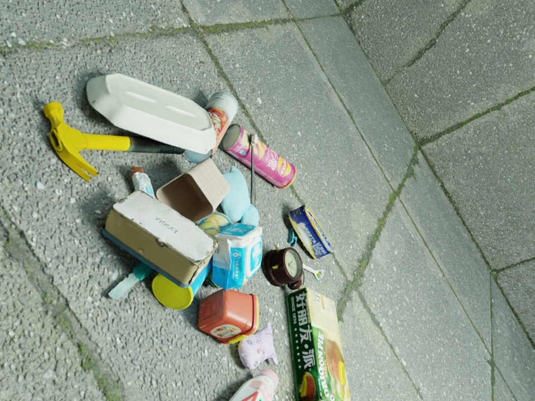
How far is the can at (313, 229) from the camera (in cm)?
128.6
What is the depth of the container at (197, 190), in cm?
96.8
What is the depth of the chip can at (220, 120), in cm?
112.3
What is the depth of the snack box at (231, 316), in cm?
88.7
